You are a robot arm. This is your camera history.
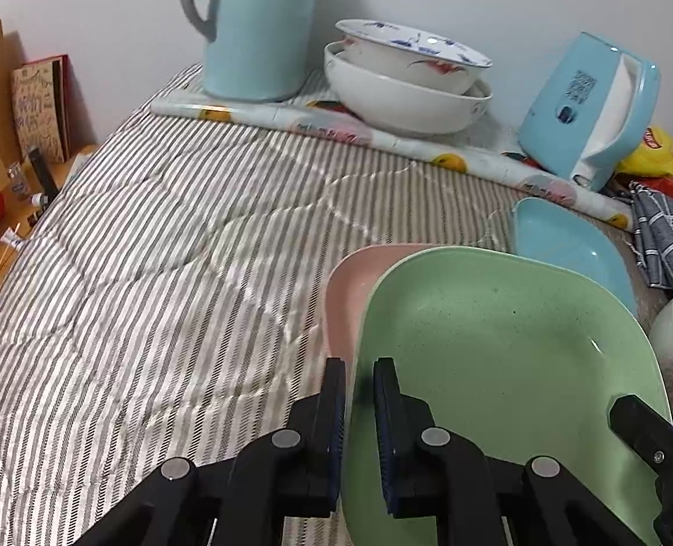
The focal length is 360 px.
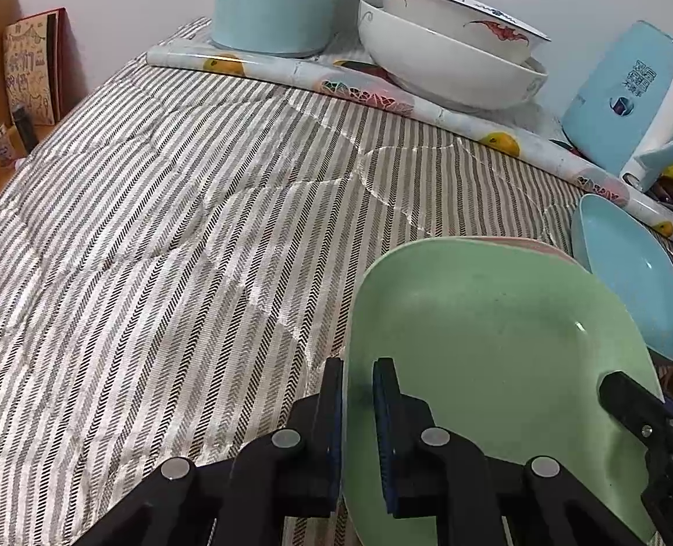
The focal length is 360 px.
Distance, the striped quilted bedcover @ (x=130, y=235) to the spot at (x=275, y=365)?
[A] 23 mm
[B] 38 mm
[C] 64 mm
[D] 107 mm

D

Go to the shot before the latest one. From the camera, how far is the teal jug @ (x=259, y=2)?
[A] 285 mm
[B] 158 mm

A

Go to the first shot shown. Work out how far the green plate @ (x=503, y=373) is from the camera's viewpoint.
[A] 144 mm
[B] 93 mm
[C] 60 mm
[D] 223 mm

A

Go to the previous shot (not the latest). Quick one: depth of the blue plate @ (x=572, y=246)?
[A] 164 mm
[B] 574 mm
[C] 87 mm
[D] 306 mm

D

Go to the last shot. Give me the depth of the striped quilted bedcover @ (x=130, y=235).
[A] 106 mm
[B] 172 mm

B

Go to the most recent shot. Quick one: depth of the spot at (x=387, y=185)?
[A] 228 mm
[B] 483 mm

A

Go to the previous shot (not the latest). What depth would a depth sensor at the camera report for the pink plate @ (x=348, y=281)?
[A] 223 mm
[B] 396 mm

A

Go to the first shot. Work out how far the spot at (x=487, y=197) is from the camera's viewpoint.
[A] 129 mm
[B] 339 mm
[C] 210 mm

B

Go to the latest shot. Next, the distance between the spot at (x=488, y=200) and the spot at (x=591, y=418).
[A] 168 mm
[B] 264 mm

A

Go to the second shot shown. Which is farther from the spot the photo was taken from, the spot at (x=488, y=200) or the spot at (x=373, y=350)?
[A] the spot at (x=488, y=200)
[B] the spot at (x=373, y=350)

A

